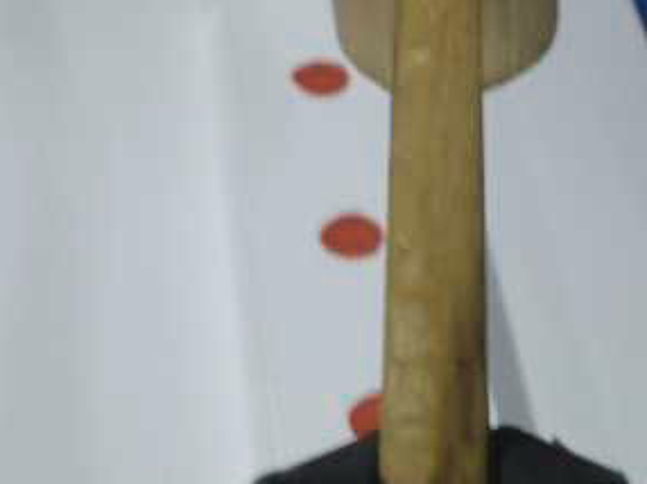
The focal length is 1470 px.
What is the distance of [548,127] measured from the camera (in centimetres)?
46.8

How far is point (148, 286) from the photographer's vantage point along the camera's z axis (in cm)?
42.3

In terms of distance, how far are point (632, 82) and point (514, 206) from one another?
7.1 centimetres

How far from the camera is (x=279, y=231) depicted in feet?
1.384

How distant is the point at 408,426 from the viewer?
140 mm

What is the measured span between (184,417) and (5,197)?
9.5 cm

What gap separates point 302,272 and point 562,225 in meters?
0.084

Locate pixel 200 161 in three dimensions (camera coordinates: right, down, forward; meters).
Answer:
(-0.037, -0.024, 0.455)

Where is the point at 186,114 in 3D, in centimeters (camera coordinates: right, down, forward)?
(-4.2, -3.9, 46.9)

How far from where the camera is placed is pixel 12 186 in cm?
44.7

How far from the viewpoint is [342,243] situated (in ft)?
1.365

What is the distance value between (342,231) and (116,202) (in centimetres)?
7.1

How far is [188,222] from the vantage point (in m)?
0.438

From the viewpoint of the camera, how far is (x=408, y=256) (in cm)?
14.8

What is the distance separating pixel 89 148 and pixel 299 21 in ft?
0.265

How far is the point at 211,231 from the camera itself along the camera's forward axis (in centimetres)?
43.7

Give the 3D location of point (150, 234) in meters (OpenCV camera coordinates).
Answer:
(-0.050, -0.002, 0.435)

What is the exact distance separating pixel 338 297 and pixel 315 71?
0.302 ft
